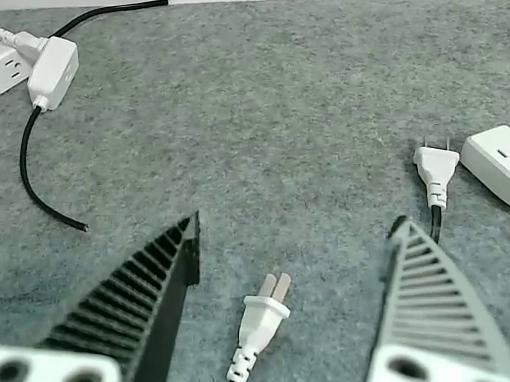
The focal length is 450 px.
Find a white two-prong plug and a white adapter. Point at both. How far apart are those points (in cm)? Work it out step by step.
White two-prong plug: at (265, 311), depth ≈ 20.7 cm
White adapter: at (500, 158), depth ≈ 24.9 cm
Gap in the image plane ≈ 15.1 cm
Depth gap = 24.9 − 20.7 = 4.2 cm
Distance = √(gap in the image plane² + depth gap²) = √(15.1² + 4.2²) = 15.7 cm
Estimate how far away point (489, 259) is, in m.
0.23
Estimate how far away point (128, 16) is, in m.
0.41
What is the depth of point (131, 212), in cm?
26.8
